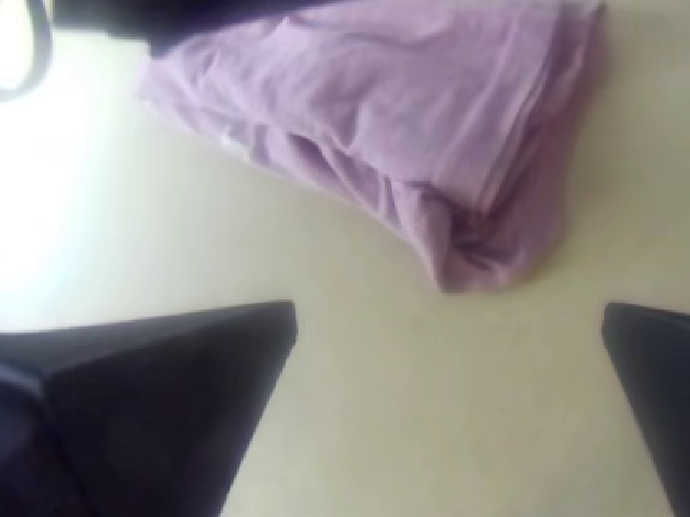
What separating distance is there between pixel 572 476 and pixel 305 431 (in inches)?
5.69

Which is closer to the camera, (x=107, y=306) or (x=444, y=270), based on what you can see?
(x=444, y=270)

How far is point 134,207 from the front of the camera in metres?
0.35

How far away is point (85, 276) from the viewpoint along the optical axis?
1.165 ft

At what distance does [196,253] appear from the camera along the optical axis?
318mm

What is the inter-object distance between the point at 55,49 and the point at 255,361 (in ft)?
1.80

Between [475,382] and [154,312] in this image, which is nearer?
[475,382]

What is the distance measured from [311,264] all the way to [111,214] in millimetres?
182

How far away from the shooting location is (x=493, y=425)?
0.23m

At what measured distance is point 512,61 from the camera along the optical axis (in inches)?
9.97

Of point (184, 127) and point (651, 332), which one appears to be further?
point (184, 127)

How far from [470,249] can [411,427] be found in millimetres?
100

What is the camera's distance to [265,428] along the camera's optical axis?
10.91 inches

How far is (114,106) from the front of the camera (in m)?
0.39

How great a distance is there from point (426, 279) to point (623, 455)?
0.464 ft

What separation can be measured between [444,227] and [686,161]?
144 millimetres

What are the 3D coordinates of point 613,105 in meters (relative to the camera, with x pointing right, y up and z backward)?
(0.152, 0.086, -0.243)

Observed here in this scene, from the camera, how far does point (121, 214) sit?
0.35 metres

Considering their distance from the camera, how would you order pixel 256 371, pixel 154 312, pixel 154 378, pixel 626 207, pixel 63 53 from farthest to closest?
pixel 63 53 > pixel 154 312 > pixel 626 207 > pixel 256 371 > pixel 154 378

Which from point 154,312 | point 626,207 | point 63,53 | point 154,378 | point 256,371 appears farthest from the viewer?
point 63,53

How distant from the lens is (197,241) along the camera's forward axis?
0.32 meters

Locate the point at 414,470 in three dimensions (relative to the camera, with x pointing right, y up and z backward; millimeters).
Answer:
(32, -113, -244)

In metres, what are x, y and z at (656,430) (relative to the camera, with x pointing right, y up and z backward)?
(0.056, -0.035, -0.076)
